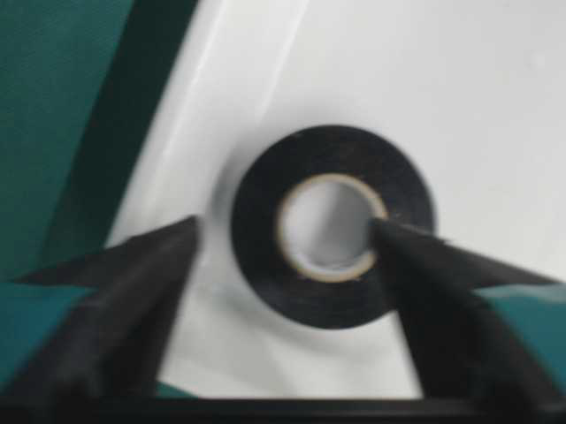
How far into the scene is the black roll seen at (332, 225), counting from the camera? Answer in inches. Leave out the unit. 8.0
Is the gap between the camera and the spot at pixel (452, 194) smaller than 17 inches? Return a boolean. True
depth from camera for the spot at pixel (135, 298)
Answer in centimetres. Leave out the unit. 12.6
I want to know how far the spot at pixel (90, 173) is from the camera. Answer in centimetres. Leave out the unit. 21.3
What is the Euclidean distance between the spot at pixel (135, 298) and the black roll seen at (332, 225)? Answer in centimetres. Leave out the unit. 9.4
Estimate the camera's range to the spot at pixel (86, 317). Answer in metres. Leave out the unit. 0.099
